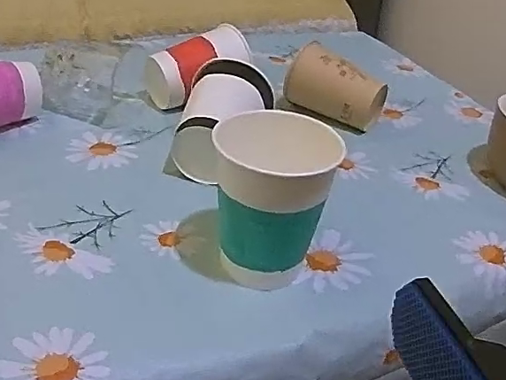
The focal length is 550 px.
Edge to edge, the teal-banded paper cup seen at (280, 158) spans 6 cm.
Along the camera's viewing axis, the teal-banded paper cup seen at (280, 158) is 30 cm out.
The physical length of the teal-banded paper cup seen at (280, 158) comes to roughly 11 cm.
